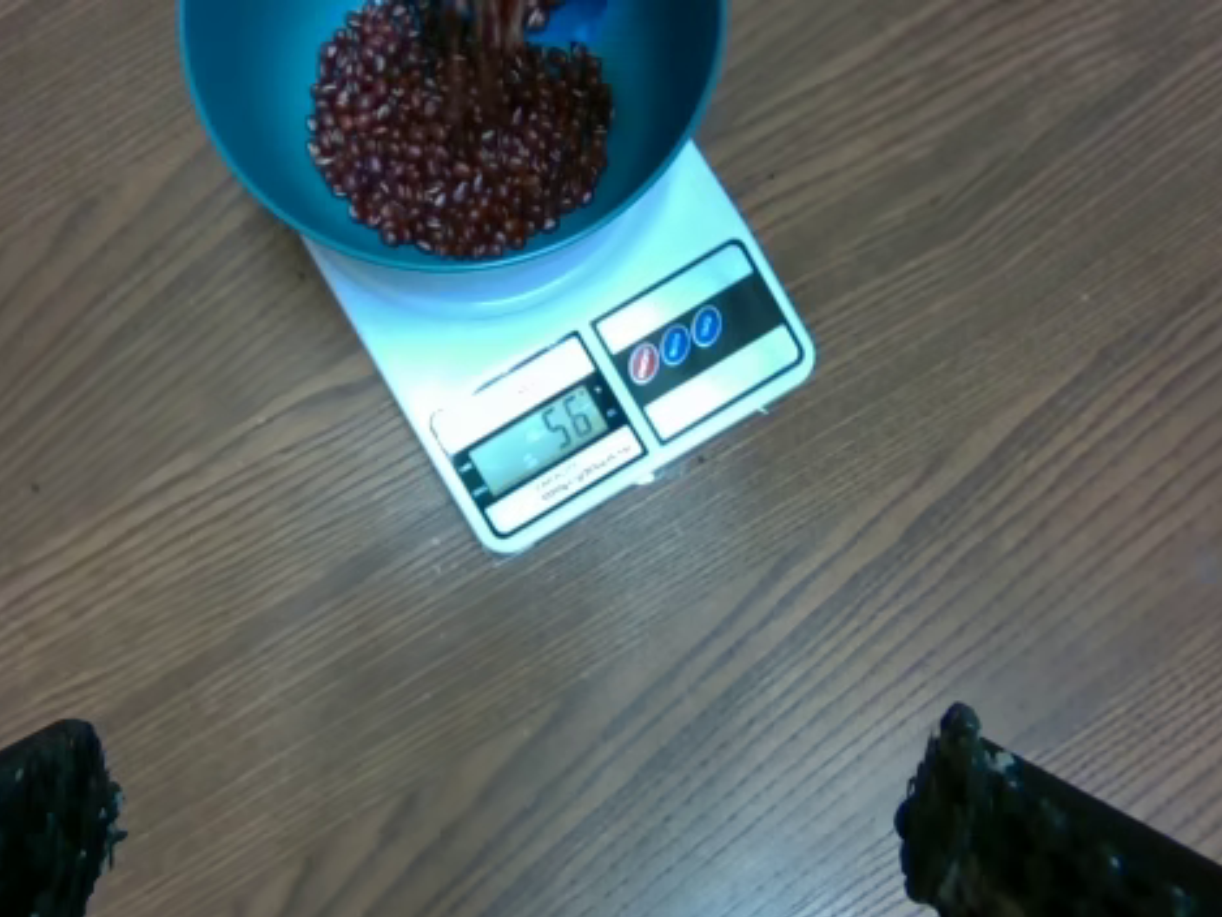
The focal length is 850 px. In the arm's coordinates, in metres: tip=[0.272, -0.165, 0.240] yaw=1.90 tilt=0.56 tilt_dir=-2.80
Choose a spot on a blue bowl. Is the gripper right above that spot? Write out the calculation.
Blue bowl: pixel (254, 40)
Where the gripper would land: (526, 619)
Offset right in the picture ≈ -0.097 m
Offset up in the picture ≈ 0.201 m
Picture right, in the arm's axes = (cos(yaw), sin(yaw)) = (cos(1.90), sin(1.90)) = (-0.323, 0.946)
Picture up, in the arm's axes = (-sin(yaw), cos(yaw)) = (-0.946, -0.323)
Move = offset right × picture right + offset up × picture up = -0.097 × (-0.323, 0.946) + 0.201 × (-0.946, -0.323) = (-0.159, -0.157) m
Target = tip + move = (0.272, -0.165) + (-0.159, -0.157) = (0.113, -0.322) m
Distance to move = √((-0.159)² + (-0.157)²) = 0.223 m
Lined up (within 0.02 m)? 0.223 ≥ 0.02, so no
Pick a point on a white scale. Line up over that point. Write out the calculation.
White scale: pixel (579, 360)
Where the gripper would land: (526, 619)
Offset right in the picture ≈ 0.020 m
Offset up in the picture ≈ 0.101 m
Picture right, in the arm's axes = (cos(yaw), sin(yaw)) = (cos(1.90), sin(1.90)) = (-0.323, 0.946)
Picture up, in the arm's axes = (-sin(yaw), cos(yaw)) = (-0.946, -0.323)
Move = offset right × picture right + offset up × picture up = 0.020 × (-0.323, 0.946) + 0.101 × (-0.946, -0.323) = (-0.102, -0.014) m
Target = tip + move = (0.272, -0.165) + (-0.102, -0.014) = (0.170, -0.179) m
Distance to move = √((-0.102)² + (-0.014)²) = 0.103 m
Lined up already (within 0.02 m)? 0.103 ≥ 0.02, so no
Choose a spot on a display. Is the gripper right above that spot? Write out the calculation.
Display: pixel (566, 425)
Where the gripper would land: (526, 619)
Offset right in the picture ≈ 0.015 m
Offset up in the picture ≈ 0.075 m
Picture right, in the arm's axes = (cos(yaw), sin(yaw)) = (cos(1.90), sin(1.90)) = (-0.323, 0.946)
Picture up, in the arm's axes = (-sin(yaw), cos(yaw)) = (-0.946, -0.323)
Move = offset right × picture right + offset up × picture up = 0.015 × (-0.323, 0.946) + 0.075 × (-0.946, -0.323) = (-0.076, -0.010) m
Target = tip + move = (0.272, -0.165) + (-0.076, -0.010) = (0.196, -0.175) m
Distance to move = √((-0.076)² + (-0.010)²) = 0.077 m
Lined up (within 0.02 m)? 0.077 ≥ 0.02, so no
